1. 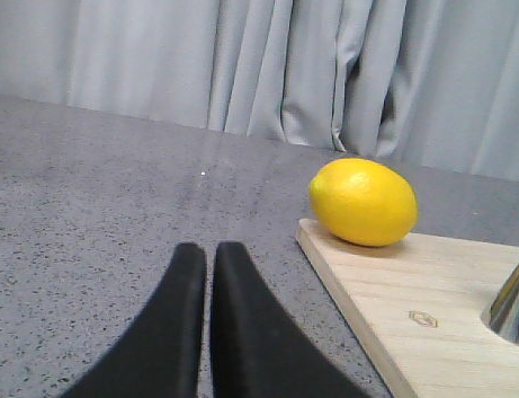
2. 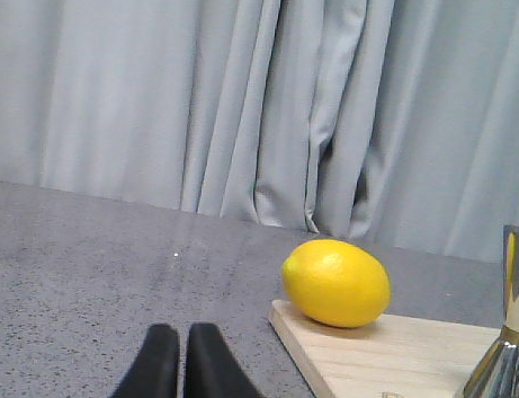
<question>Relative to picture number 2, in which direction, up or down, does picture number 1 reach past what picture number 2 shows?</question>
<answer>down</answer>
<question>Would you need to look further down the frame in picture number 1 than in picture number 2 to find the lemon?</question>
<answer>no</answer>
